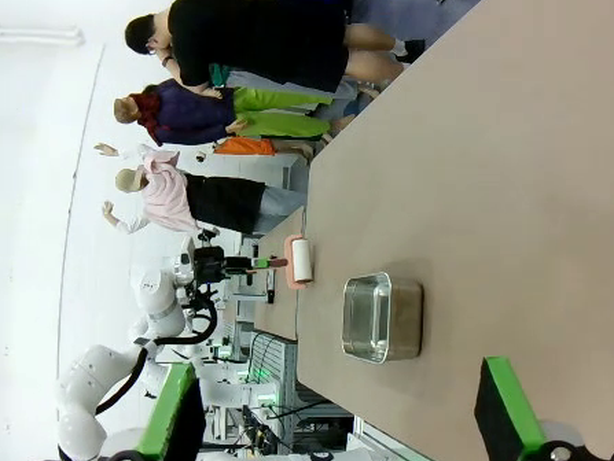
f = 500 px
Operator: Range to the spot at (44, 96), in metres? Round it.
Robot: 4.58 metres.
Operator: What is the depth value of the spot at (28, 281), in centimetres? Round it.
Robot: 430 centimetres.
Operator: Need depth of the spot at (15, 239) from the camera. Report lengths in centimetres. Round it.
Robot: 432 centimetres.
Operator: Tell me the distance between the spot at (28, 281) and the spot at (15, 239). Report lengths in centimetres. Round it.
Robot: 43 centimetres.
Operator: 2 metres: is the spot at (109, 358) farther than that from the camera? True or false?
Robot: False.
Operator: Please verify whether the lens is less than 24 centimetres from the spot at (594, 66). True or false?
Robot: False.
